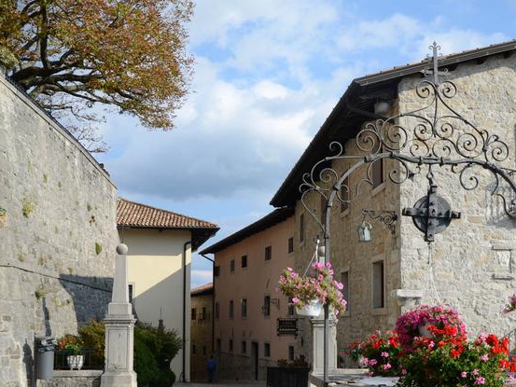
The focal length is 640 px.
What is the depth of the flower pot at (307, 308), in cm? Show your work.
Edge pixels: (295, 310), (323, 307)
Physical size ~ 26.9 cm
Apparent size = sqrt((323 - 295)**2 + (310 - 307)**2) = 28 px
Depth = focal length * physical size / apparent size = 640 * 26.9 / 28 = 614.9 cm
